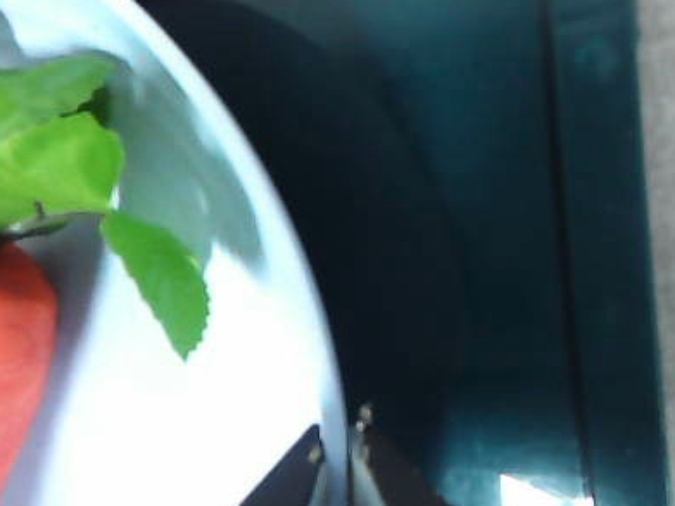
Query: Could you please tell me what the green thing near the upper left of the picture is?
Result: It appears to be a cluster of green leaves, some with toothed edges.
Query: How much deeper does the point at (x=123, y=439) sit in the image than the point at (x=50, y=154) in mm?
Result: 41
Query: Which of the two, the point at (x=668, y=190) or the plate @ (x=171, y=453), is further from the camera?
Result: plate @ (x=171, y=453)
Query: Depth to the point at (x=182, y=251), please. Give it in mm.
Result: 145
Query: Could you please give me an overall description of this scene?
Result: A pale, round-rimmed dish sits over a dark teal surface, with green leaves and part of a smooth red object at its left. The tips of a gripper reach in from the bottom, on either side of the dish's rim. Bright light washes out part of the dish, and a greyish strip is visible along the far right.
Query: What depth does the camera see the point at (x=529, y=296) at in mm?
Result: 133
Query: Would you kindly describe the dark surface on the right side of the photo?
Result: It is a smooth, dark teal surface with a thin dark line running along it near its right edge.
